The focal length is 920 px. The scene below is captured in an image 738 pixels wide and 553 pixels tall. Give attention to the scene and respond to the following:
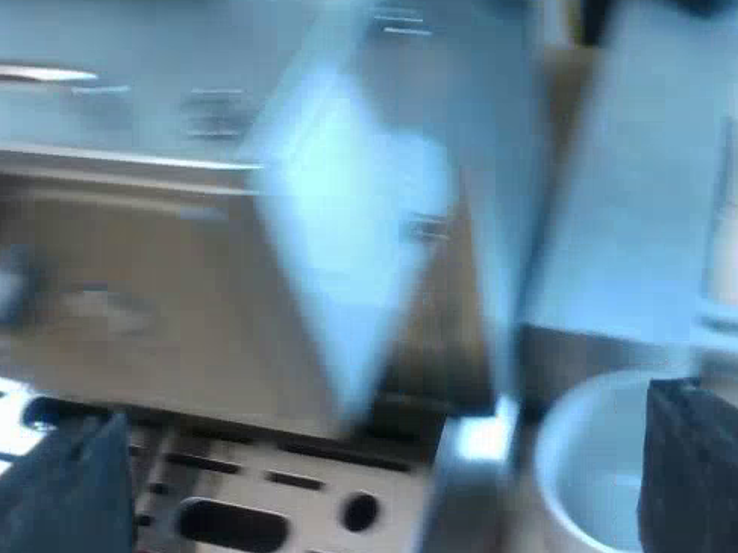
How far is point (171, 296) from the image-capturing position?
21.9 cm

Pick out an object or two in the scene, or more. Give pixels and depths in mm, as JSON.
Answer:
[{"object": "drip tray", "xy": [244, 524], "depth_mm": 418}, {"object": "mug", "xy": [593, 487], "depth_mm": 394}]

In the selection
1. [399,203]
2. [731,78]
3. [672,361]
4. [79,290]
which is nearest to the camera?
[79,290]

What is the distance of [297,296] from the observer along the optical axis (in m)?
0.208

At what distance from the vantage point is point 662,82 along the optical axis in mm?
518

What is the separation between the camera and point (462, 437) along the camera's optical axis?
1.394ft

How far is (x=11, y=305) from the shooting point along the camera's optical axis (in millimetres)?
241

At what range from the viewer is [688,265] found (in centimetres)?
43.3

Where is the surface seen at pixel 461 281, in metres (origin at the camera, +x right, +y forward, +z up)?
(0.037, 0.367, -0.002)

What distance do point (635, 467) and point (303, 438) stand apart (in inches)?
5.90

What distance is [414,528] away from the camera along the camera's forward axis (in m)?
0.400

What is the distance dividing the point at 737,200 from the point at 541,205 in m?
0.156

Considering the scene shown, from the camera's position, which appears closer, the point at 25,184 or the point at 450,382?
the point at 25,184

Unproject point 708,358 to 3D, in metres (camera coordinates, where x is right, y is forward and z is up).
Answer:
(0.170, 0.470, -0.041)

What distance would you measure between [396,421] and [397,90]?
0.218 meters

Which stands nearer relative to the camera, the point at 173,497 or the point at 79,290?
the point at 79,290

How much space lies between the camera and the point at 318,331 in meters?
0.220

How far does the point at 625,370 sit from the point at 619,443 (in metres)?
0.039
